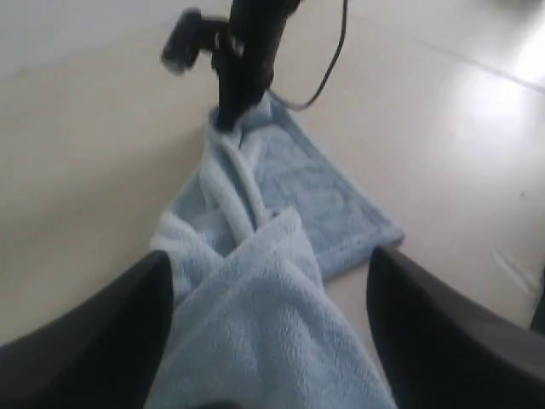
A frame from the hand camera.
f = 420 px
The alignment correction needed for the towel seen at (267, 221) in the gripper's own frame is 0.2 inches left and 3.6 inches down.
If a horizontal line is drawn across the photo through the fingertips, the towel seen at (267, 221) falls above it.
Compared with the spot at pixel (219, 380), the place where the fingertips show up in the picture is higher.
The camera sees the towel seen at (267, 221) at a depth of 14.8 inches.
